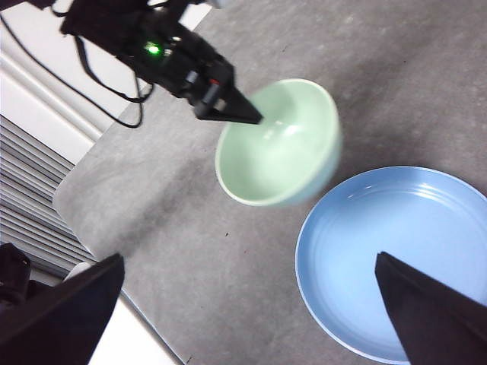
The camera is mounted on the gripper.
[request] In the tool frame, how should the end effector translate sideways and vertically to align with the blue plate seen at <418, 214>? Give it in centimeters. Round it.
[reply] 18 cm right and 9 cm down
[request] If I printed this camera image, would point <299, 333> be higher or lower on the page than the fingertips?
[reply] lower
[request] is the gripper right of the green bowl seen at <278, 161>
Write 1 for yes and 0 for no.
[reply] 0
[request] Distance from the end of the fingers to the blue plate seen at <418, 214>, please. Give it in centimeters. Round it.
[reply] ~30 cm
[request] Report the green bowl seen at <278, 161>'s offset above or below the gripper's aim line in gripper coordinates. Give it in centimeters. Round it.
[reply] 5 cm down
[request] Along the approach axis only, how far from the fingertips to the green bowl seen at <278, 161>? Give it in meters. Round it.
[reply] ~0.29 m
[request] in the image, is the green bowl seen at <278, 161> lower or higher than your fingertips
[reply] higher
